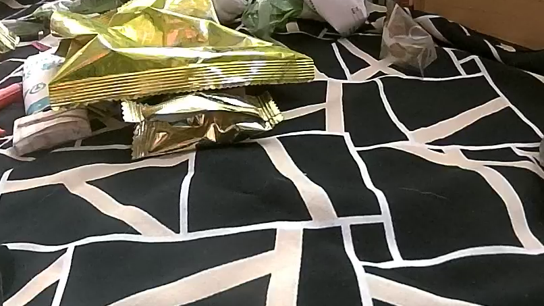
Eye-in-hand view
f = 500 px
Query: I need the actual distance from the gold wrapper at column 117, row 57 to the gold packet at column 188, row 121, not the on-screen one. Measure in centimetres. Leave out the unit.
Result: 4.7
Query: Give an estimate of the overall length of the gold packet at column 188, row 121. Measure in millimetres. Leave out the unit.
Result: 71
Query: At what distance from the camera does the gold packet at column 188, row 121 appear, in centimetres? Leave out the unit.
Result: 23.6
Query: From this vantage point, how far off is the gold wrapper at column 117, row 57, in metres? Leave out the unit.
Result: 0.218
